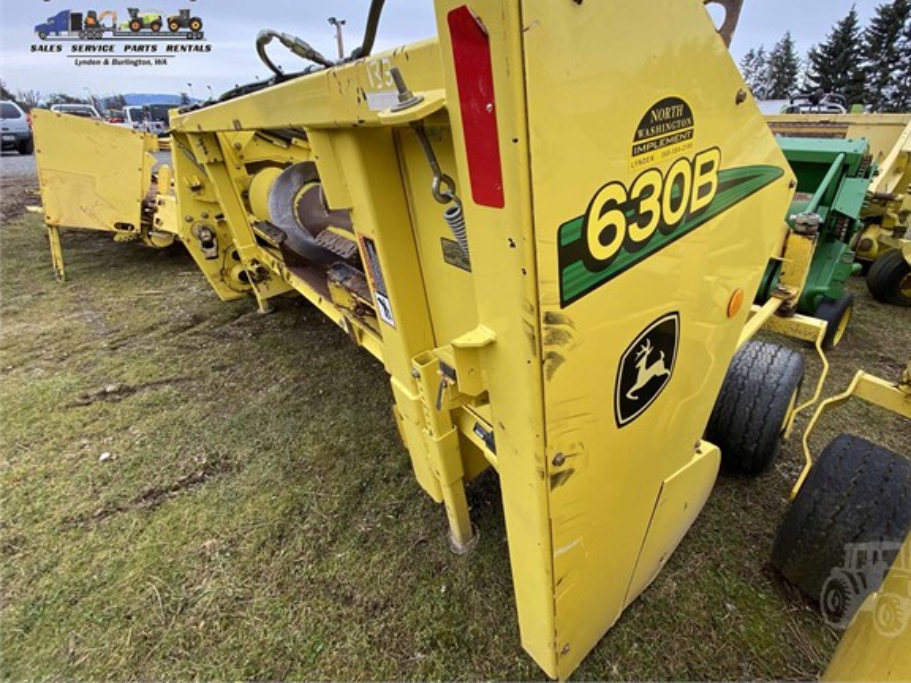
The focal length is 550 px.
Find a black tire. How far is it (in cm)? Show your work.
Location: (845, 509)
Endpoints: (782, 573), (900, 456)
Size in the image = √((900 − 782)² + (573 − 456)²) = 166 px
Physical size ≈ 39.0 cm
Distance = focal length × physical size / size in the image = 550 × 39.0 / 166 = 129.2 cm
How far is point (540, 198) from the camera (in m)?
0.707
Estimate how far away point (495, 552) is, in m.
1.584
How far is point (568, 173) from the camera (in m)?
0.722
